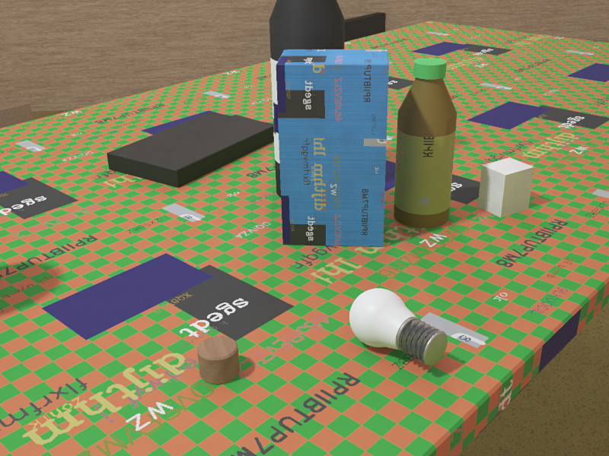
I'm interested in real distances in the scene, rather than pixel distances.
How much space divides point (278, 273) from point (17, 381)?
22.9 cm

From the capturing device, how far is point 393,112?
3.415ft

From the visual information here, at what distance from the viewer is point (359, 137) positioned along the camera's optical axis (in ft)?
2.002

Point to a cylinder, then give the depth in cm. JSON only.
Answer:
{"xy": [218, 359], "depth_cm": 47.0}

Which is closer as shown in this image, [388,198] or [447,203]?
[447,203]

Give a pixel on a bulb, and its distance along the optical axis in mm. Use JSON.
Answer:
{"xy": [395, 327], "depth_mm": 484}

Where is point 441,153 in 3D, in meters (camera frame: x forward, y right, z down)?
(0.658, 0.130, -0.071)

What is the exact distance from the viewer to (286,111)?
1.987ft

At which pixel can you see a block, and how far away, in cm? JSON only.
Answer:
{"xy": [505, 187], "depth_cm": 69.6}

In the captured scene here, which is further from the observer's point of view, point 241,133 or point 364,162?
point 241,133

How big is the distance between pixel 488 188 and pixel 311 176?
0.657 ft

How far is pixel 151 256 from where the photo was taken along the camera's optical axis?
0.649 metres

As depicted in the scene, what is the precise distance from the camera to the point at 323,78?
1.936 feet

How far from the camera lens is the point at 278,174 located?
758mm

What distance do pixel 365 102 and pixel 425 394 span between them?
0.256 meters

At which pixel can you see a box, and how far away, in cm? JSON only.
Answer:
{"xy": [191, 149], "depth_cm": 84.8}

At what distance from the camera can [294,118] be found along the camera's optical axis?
1.994 feet

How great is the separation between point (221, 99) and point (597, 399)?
4.017ft

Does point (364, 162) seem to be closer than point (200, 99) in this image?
Yes

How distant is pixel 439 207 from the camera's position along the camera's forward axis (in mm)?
684

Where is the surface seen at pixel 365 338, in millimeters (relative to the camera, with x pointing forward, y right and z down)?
(499, 43, 79)
